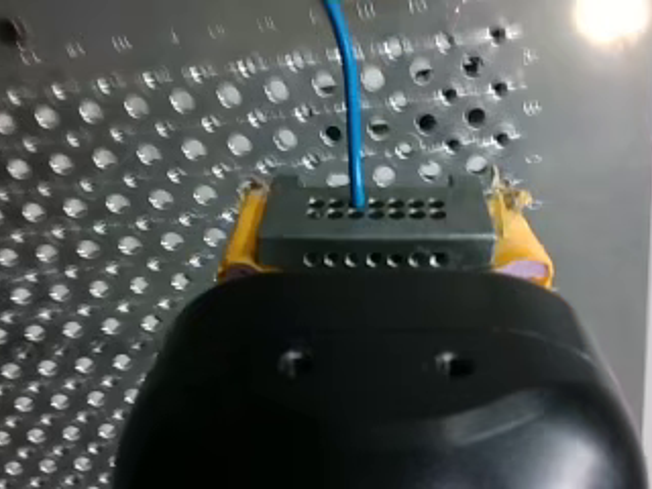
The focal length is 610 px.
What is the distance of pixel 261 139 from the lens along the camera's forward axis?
0.263m

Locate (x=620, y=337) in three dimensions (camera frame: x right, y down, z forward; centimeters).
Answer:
(13.8, 4.3, 28.0)

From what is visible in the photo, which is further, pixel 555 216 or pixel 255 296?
pixel 555 216

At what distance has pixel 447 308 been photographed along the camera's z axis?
8.3 centimetres

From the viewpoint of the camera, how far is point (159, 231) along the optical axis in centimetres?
28.3

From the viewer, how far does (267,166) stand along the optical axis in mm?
270

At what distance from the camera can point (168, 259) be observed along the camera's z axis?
0.288 m

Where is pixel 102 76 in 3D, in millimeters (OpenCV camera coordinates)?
(-92, -70, 260)

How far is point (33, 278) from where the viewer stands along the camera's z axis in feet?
0.980

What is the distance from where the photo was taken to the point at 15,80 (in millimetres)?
264

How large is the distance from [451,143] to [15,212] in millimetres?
199

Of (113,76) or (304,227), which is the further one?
(113,76)

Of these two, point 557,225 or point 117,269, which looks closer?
point 557,225

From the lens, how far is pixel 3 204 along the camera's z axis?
0.286 meters

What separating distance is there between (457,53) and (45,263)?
210mm

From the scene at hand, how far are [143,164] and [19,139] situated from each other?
0.054 metres

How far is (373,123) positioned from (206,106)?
0.231 feet
